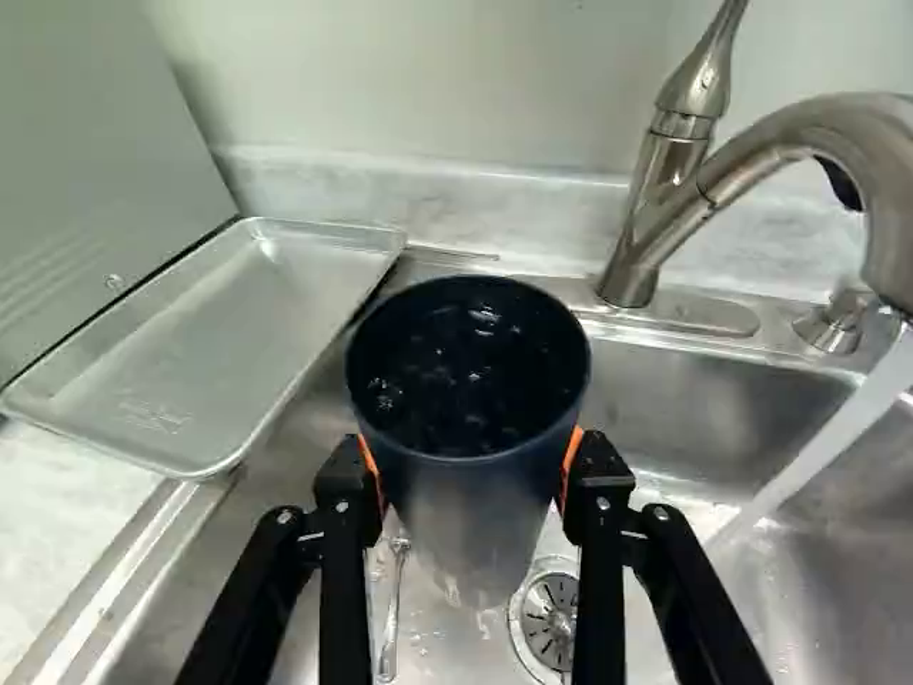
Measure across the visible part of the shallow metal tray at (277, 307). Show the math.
Real size ≈ 32.8 cm
Endpoints: (95, 444), (385, 227)
Size in pixels = √((385 - 95)² + (444 - 227)²) = 362 px
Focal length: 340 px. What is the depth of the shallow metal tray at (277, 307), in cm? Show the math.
Depth = focal length · real size / size in pixels = 340 · 32.8 / 362 = 30.8 cm
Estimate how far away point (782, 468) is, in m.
0.337
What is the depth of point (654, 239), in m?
0.263
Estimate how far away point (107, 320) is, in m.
0.306
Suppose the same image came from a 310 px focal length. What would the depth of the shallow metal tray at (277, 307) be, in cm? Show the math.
Depth = focal length · real size / size in pixels = 310 · 32.8 / 362 = 28.1 cm
